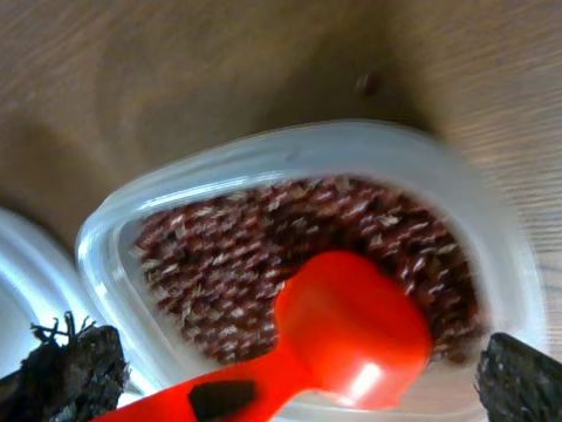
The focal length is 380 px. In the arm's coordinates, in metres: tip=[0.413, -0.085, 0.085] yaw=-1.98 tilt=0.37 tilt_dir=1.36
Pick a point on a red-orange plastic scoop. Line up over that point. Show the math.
Red-orange plastic scoop: pixel (351, 352)
Spot straight below the gripper: (355, 250)
Gap right in the picture ≈ 0.007 m
Gap up in the picture ≈ -0.019 m
Picture right, in the arm's axes = (cos(yaw), sin(yaw)) = (cos(-1.98), sin(-1.98)) = (-0.398, -0.917)
Picture up, in the arm's axes = (-sin(yaw), cos(yaw)) = (0.917, -0.398)
Move = gap right * picture right + gap up * picture up = 0.007 * (-0.398, -0.917) + (-0.019) * (0.917, -0.398) = (-0.020, 0.001) m
Target = tip + move = (0.413, -0.085) + (-0.020, 0.001) = (0.393, -0.084) m
Length of the move = sqrt((-0.020)^2 + 0.001^2) = 0.02002 m
Lined up already (within 0.02 m)? 0.02002 >= 0.02, so no
